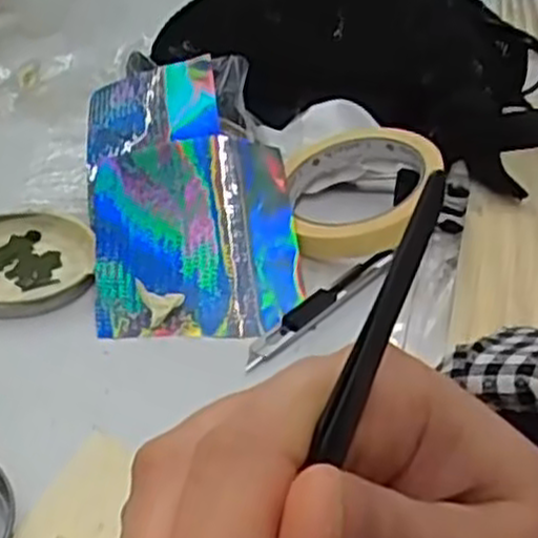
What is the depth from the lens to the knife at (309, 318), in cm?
41.0
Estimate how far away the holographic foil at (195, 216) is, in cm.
44.4
